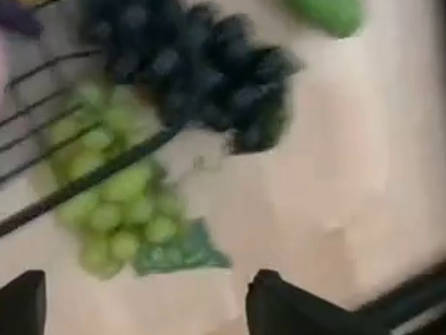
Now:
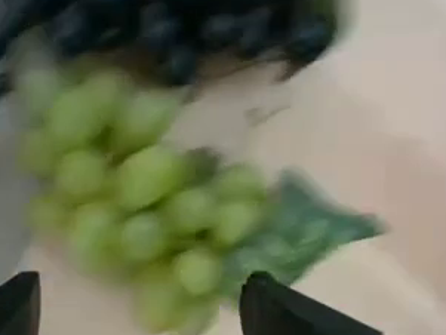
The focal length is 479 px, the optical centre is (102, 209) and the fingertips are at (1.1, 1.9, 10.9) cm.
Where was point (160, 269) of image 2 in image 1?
[104, 237]
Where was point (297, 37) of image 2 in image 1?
[249, 136]
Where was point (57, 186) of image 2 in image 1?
[71, 169]
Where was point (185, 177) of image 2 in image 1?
[145, 189]
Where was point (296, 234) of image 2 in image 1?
[189, 252]
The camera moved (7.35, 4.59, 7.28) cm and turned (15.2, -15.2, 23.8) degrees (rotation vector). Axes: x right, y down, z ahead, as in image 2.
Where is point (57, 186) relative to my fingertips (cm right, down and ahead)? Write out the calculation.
In image 1: (71, 169)
Lens distortion: small
Without the rotation = (71, 169) rotated by (-15.2, 15.2, -23.8) degrees = (210, 284)
Parallax in x = 210 - 57 = 153 px
Pixels from centre = 210 - 102 = 108 px
Depth = (focal length * move right - pixels from centre * move ahead) / parallax = (479 * 7.35 - 108 * 7.28) / 153 = (3520.65 - 786.24) / 153 = 2734.41 / 153 = 17.9 cm
Right of the camera = (x - centre x) * depth / focal length = (57 - 102) * 17.9 / 479 = -1.7 cm
Down from the camera = (y - centre y) * depth / focal length = (186 - 209) * 17.9 / 479 = -0.9 cm
From the fingertips = (right, down, depth) - fingertips = (-1.7, -0.9, 17.9) - (1.1, 1.9, 10.9) = (-2.8, -2.8, 7.0) cm
If I closed now, would that point be between the fingertips? no
